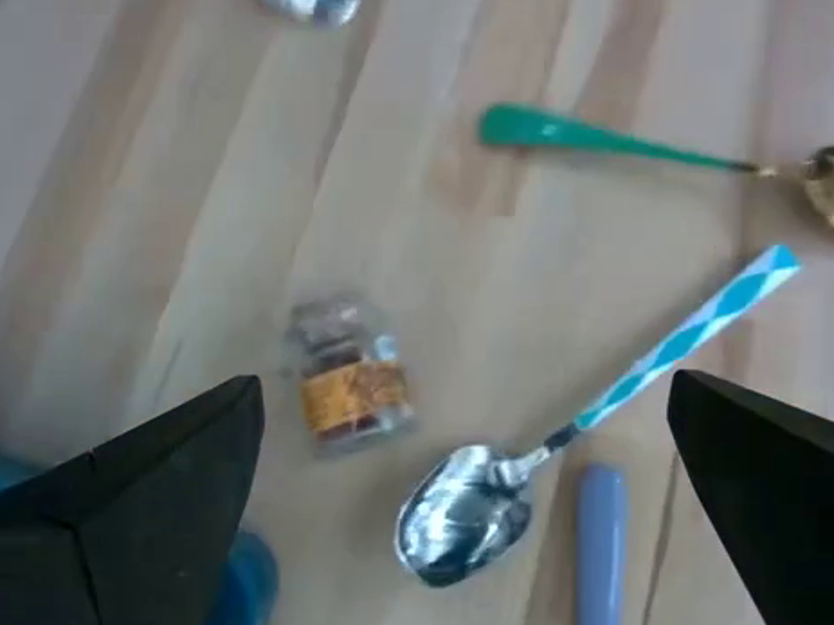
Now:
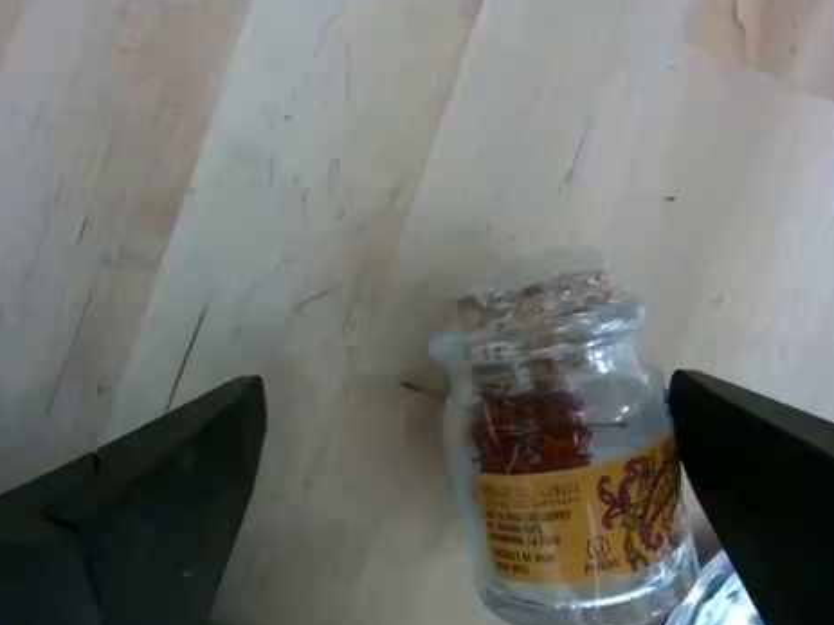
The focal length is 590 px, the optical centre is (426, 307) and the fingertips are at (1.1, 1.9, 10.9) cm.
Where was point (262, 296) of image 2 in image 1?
[210, 334]
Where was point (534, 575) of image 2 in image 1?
[321, 425]
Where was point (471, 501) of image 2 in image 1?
[301, 399]
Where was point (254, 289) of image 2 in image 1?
[207, 331]
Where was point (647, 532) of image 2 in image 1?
[372, 399]
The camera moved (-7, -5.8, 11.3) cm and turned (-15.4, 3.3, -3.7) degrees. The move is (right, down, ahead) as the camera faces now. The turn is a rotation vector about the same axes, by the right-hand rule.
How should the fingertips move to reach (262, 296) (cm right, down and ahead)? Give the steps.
Same point in image 1: (210, 334)
Lens distortion: small
Without the rotation = (210, 334) rotated by (15.4, -3.3, 3.7) degrees = (168, 156)
Parallax in y = 156 − 296 = -140 px
Pixels from centre = 156 − 307 = -151 px
Depth = (focal length × move down − pixels from centre × move ahead) ÷ parallax = (590 × (-5.8) − (-151) × 11.3) ÷ (-140) = (-3422 − (-1706.3)) ÷ (-140) = -1715.7 ÷ (-140) = 12.3 cm
Right of the camera = (x − centre x) × depth ÷ focal length = (262 − 426) × 12.3 ÷ 590 = -3.4 cm
Down from the camera = (y − centre y) × depth ÷ focal length = (296 − 307) × 12.3 ÷ 590 = -0.2 cm
Offset = (right, down, depth) − fingertips = (-3.4, -0.2, 12.3) − (1.1, 1.9, 10.9) = (-4.5, -2.1, 1.4) cm
Between the fingers? no
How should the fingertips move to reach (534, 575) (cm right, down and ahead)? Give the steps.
Same point in image 1: (321, 425)
Lens distortion: small
Without the rotation = (321, 425) rotated by (15.4, -3.3, 3.7) degrees = (285, 257)
Parallax in y = 257 − 575 = -318 px
Pixels from centre = 257 − 307 = -50 px
Depth = (focal length × move down − pixels from centre × move ahead) ÷ parallax = (590 × (-5.8) − (-50) × 11.3) ÷ (-318) = (-3422 − (-565)) ÷ (-318) = -2857 ÷ (-318) = 9.0 cm
Right of the camera = (x − centre x) × depth ÷ focal length = (534 − 426) × 9.0 ÷ 590 = 1.6 cm
Down from the camera = (y − centre y) × depth ÷ focal length = (575 − 307) × 9.0 ÷ 590 = 4.1 cm
Offset = (right, down, depth) − fingertips = (1.6, 4.1, 9.0) − (1.1, 1.9, 10.9) = (0.5, 2.2, -1.9) cm
Between the fingers? maybe
